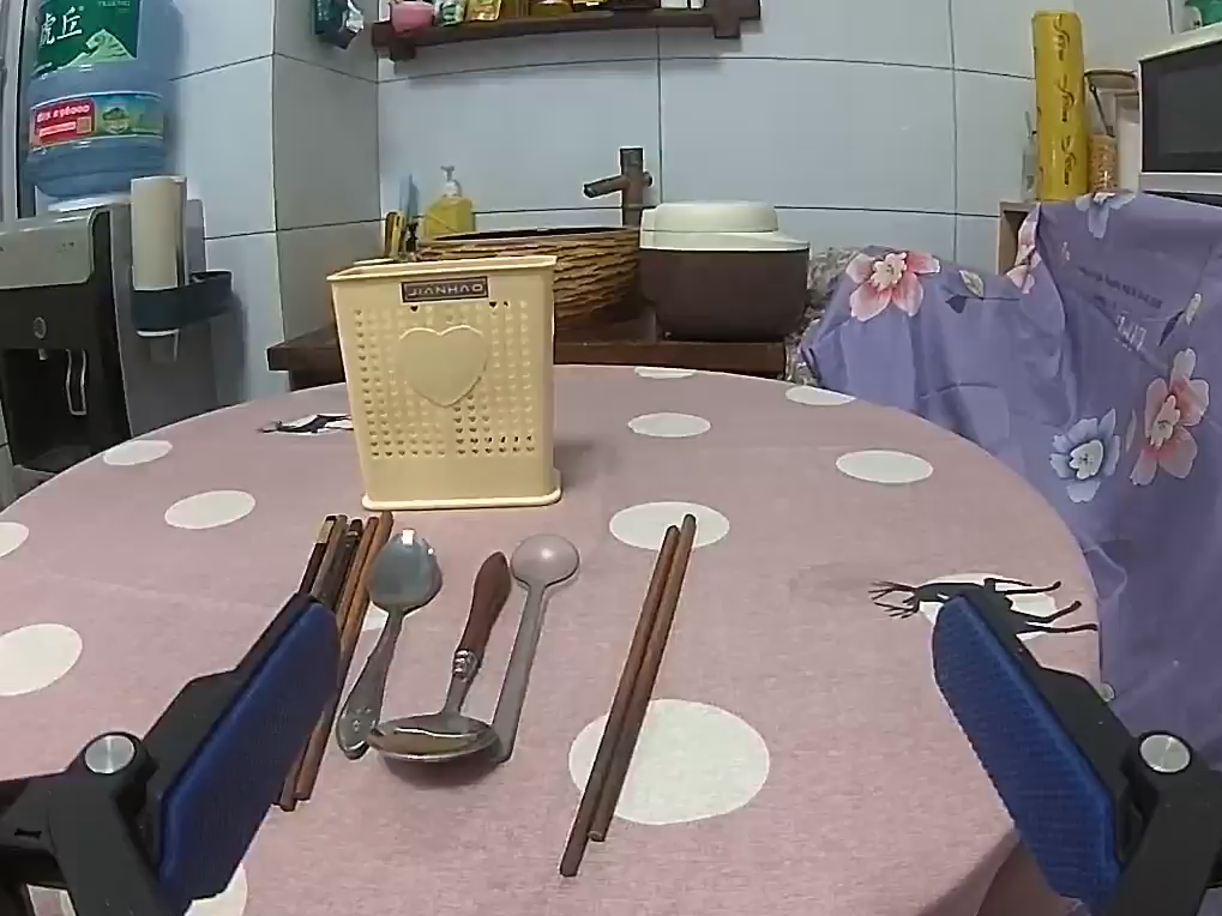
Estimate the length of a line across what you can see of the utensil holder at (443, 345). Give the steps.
Real span ≈ 13.0 cm
Opposite edges: (347, 387), (551, 379)
Span in pixels = √((551 − 347)² + (387 − 379)²) = 204 px
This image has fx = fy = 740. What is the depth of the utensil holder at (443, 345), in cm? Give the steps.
Distance from the camera = focal length × real span / span in pixels = 740 × 13.0 / 204 = 47.2 cm
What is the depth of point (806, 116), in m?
1.341
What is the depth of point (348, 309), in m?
0.427
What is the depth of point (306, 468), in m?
0.542
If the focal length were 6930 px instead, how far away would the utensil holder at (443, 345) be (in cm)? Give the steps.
Distance from the camera = focal length × real span / span in pixels = 6930 × 13.0 / 204 = 441.6 cm
